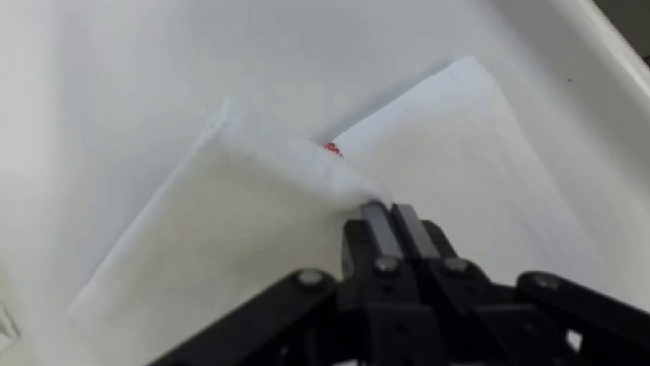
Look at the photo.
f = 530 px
(1) Along the viewing direction, how far away is the spot at pixel (456, 116)? [cm]
Solution: 23.9cm
(2) Which one is more in the foreground, the spot at pixel (332, 233) or the spot at pixel (117, 70)?
Solution: The spot at pixel (332, 233)
(3) For this image, determine the depth of the spot at pixel (9, 284). [cm]
Solution: 23.4cm
